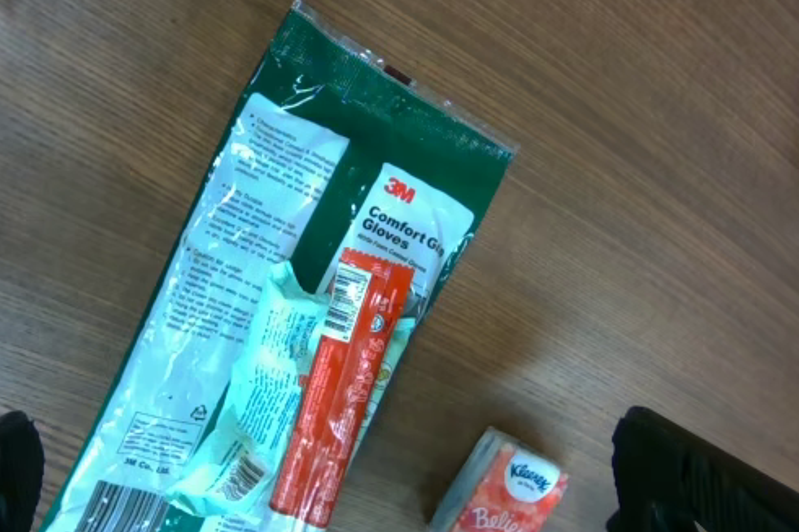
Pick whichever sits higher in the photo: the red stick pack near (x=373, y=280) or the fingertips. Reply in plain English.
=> In the photo, the red stick pack near (x=373, y=280) appears higher than the fingertips.
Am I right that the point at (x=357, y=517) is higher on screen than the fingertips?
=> No.
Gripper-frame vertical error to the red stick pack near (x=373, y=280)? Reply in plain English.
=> The gripper's vertical error to the red stick pack near (x=373, y=280), expressed in its own frame, is 39 millimeters down.
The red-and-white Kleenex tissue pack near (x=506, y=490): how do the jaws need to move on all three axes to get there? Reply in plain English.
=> I can touch the red-and-white Kleenex tissue pack near (x=506, y=490) with my fingertips by moving 94 millimeters right, 173 millimeters down and 134 millimeters forward.
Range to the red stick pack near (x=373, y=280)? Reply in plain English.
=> Along the camera's viewing axis, the red stick pack near (x=373, y=280) is 230 millimeters out.
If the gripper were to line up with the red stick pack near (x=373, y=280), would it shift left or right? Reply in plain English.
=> To center on the red stick pack near (x=373, y=280), the arm must translate right.
